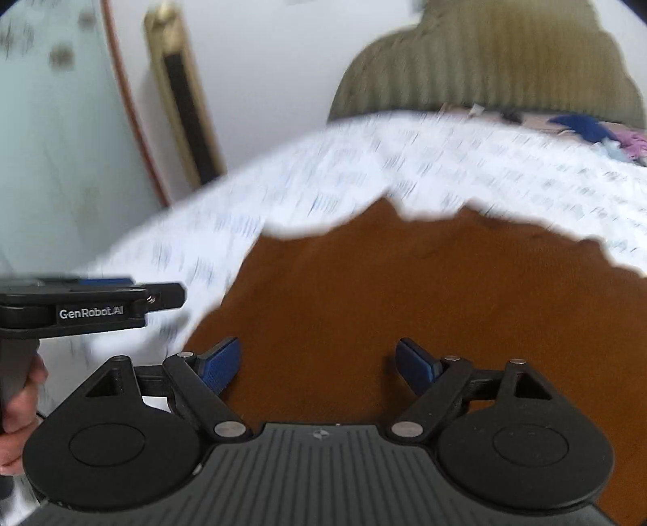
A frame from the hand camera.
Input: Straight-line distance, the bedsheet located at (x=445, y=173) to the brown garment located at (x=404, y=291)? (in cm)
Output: Around 22.3 cm, point to point.
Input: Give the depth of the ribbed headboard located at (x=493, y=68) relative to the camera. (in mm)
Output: 842 mm or so.
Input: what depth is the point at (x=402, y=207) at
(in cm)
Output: Approximately 30.1 cm.
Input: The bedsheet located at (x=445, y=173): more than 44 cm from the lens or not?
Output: Nope.
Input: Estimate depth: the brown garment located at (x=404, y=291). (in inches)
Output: About 8.2 in from the camera.
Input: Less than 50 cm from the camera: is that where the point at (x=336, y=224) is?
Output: Yep.
